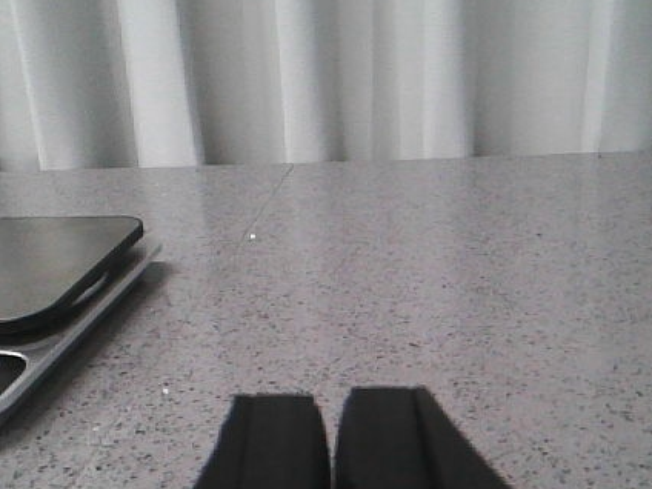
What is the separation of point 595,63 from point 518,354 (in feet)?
1.316

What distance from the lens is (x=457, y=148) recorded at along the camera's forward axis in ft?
2.310

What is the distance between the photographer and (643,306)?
395mm

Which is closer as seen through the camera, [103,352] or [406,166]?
[103,352]

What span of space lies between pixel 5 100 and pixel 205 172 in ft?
0.743

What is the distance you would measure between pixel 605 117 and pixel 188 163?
1.274 ft

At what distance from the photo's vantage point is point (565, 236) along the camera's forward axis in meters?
0.496

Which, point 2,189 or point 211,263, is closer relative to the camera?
point 211,263

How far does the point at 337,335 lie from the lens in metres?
0.385

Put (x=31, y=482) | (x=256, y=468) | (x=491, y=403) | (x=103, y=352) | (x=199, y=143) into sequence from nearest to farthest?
1. (x=256, y=468)
2. (x=31, y=482)
3. (x=491, y=403)
4. (x=103, y=352)
5. (x=199, y=143)

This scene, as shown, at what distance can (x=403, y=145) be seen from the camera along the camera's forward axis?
2.364 feet

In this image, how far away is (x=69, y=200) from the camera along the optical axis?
65.2 centimetres

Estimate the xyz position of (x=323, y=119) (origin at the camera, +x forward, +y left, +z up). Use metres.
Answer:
(0.716, 0.002, 0.119)

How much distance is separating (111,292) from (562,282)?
0.250 metres

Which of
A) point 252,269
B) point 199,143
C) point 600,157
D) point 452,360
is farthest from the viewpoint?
point 199,143

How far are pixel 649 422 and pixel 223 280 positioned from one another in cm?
25.4

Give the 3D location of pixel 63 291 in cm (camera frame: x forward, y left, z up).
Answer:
(37.4, 13.0, -2.3)

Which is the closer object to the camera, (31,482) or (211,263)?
(31,482)

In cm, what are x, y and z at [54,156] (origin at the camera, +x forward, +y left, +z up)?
(75.5, 27.1, 8.8)

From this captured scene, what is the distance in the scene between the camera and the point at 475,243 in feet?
1.623

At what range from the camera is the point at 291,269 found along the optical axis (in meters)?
0.473

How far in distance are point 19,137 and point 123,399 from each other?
51.7cm

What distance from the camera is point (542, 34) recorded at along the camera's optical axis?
2.212 feet
